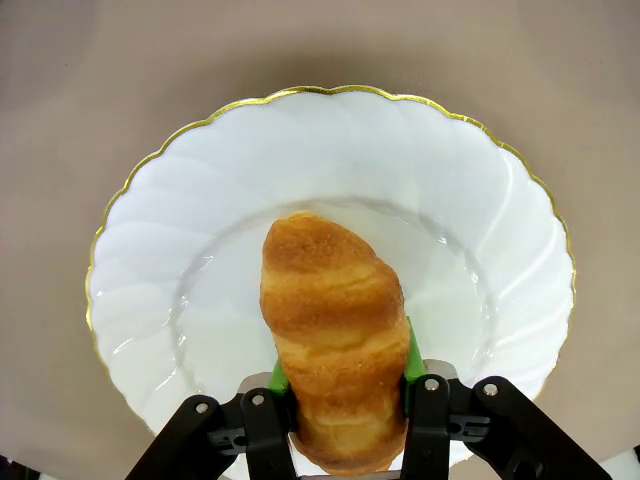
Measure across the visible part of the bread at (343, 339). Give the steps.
Actual size ~ 4.3 cm
Edge pixels: (279, 356), (408, 324)
Apparent size = sqrt((408 - 279)**2 + (356 - 324)**2) = 133 px
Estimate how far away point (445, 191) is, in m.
0.121
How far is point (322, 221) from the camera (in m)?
0.112
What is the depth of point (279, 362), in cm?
12.1
